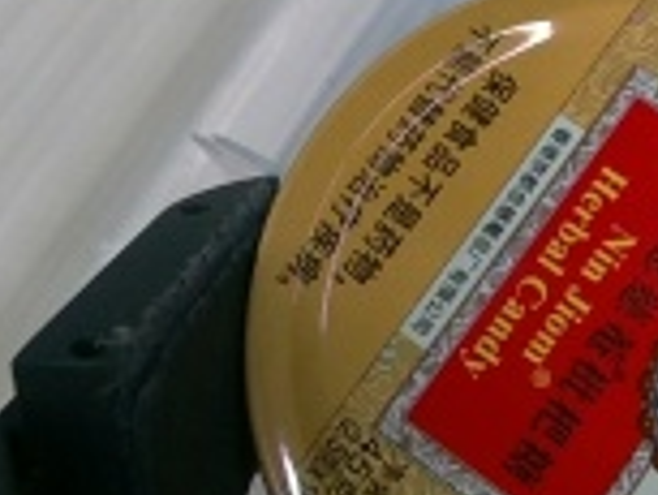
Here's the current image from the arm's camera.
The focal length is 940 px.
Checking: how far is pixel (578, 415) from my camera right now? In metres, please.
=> I'd estimate 0.074 metres.
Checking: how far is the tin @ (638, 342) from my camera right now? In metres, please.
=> I'd estimate 0.074 metres.
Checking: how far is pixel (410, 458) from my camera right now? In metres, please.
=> I'd estimate 0.077 metres.
